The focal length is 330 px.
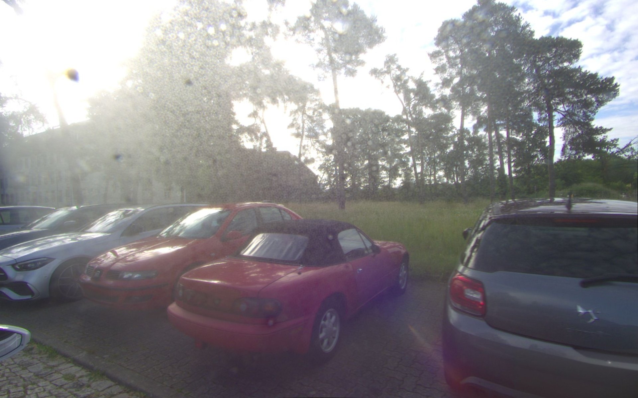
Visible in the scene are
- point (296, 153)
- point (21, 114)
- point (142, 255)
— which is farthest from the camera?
point (296, 153)

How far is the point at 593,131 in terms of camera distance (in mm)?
36214

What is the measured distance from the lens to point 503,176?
4346 centimetres

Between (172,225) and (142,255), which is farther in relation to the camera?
(172,225)

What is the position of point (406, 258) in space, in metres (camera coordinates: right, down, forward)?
(1.42, 0.83, 5.28)

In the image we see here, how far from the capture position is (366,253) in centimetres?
427

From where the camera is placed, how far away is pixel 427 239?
8.26 m

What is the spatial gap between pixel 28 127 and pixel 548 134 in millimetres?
49061

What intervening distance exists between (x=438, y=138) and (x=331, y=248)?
53693 millimetres

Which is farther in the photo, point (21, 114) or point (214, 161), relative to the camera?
point (21, 114)

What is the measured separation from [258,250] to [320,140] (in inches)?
2092

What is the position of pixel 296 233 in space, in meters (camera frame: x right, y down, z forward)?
(-0.25, 0.31, 3.67)

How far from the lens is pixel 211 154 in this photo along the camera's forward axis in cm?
1333

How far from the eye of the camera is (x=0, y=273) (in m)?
4.83

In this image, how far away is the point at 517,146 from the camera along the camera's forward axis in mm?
45826

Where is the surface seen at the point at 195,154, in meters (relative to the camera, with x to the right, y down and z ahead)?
(-4.79, -1.89, 12.66)

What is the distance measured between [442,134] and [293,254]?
53.5 metres

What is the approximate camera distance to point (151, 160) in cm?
3349

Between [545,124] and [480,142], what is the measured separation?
11750mm

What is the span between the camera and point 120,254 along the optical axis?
175 inches

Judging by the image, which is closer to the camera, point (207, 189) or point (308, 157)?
point (207, 189)

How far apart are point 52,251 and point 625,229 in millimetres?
6781

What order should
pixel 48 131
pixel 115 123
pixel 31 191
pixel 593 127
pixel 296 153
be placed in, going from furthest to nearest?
pixel 31 191 > pixel 296 153 > pixel 593 127 > pixel 48 131 > pixel 115 123
